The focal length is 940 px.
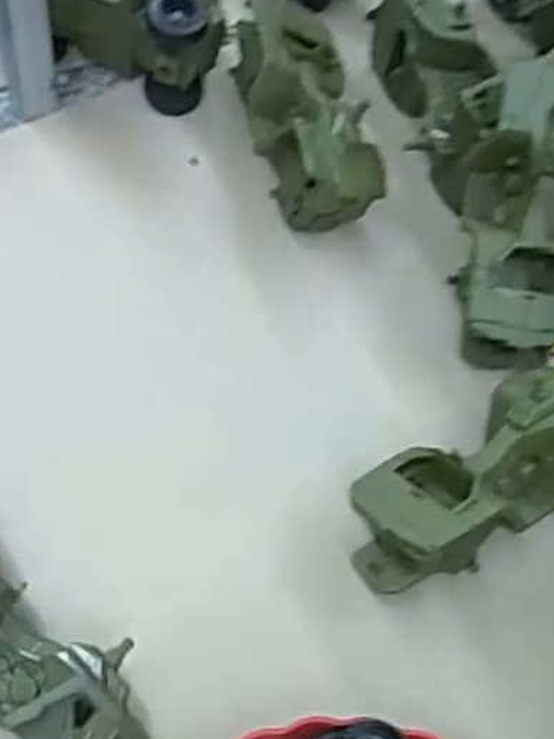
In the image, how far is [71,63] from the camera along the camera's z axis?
2.485 feet

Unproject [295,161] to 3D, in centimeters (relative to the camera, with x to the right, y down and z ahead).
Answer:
(1.1, -14.0, 67.8)

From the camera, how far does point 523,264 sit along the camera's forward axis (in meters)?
0.635

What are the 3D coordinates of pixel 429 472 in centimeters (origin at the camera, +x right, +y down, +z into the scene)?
(9.4, 6.5, 59.0)

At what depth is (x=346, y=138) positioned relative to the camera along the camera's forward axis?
2.225 ft

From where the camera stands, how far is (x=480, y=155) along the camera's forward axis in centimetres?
65.6

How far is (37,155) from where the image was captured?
0.732 m

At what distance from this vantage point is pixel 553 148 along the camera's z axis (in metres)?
0.619

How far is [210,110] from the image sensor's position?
0.750m

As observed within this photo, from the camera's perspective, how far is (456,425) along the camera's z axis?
2.190ft

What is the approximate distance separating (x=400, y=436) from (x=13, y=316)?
301 millimetres

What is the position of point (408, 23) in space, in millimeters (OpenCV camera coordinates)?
(95, -252, 751)

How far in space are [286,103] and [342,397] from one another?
0.709ft

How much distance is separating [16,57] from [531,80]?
14.61 inches

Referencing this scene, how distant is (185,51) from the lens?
2.368 feet

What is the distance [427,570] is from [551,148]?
0.272 metres

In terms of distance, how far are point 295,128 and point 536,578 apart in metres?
0.336
